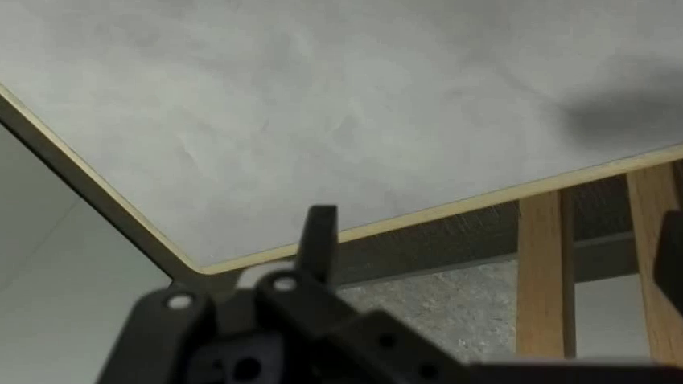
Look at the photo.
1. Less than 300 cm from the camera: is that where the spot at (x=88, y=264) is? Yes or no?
yes
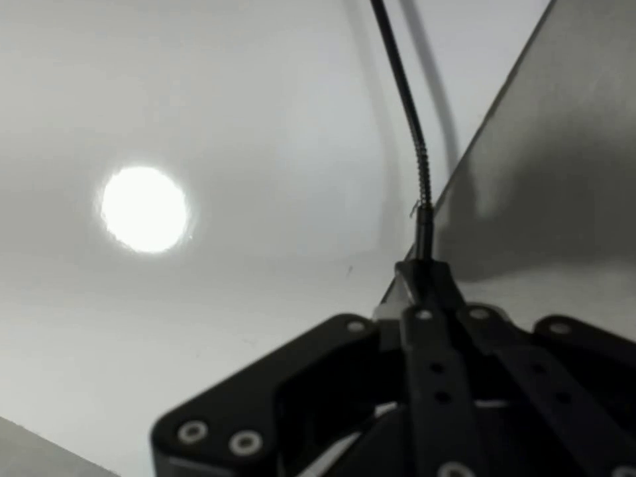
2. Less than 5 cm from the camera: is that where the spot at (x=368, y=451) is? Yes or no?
no
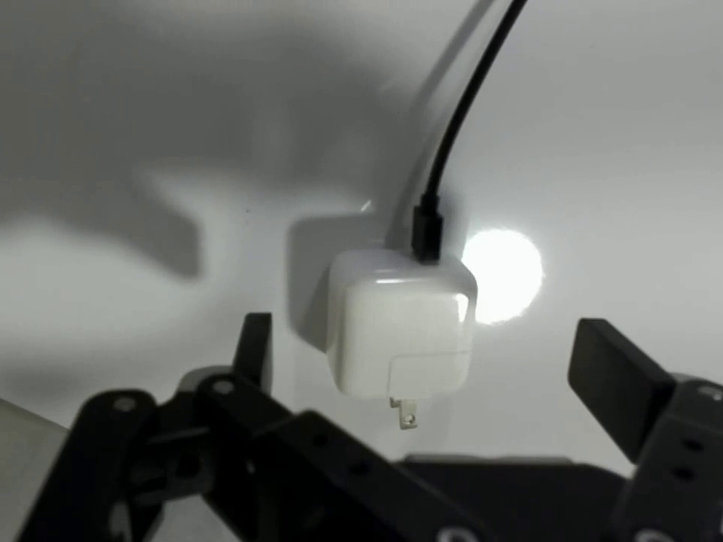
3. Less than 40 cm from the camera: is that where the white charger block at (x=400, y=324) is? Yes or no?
yes
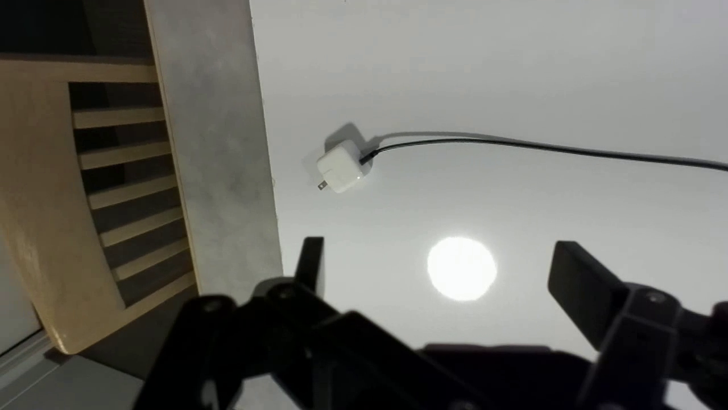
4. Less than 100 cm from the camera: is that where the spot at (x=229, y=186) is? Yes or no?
yes
